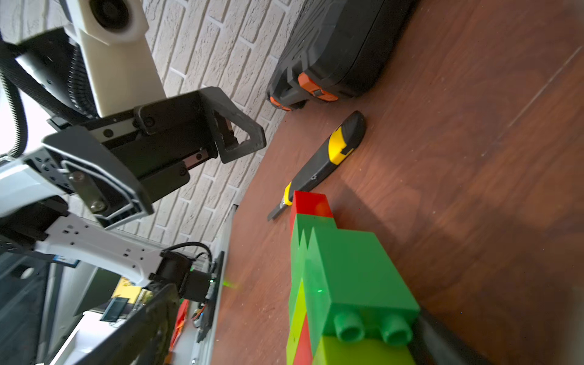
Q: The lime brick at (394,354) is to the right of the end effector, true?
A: Yep.
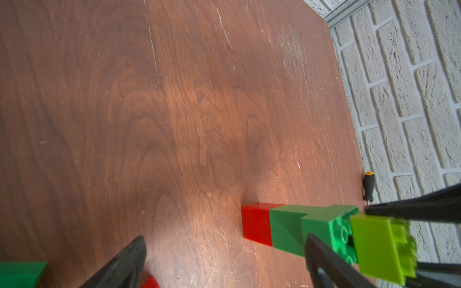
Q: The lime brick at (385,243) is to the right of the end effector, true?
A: Yep.
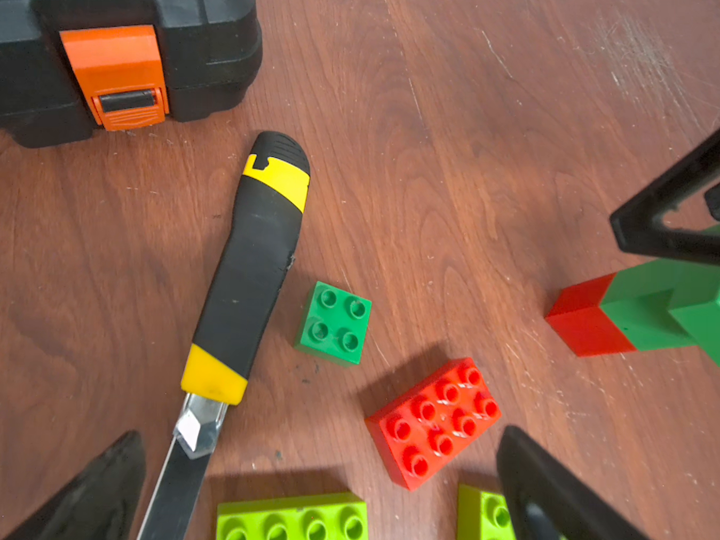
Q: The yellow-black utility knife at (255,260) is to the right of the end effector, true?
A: Nope.
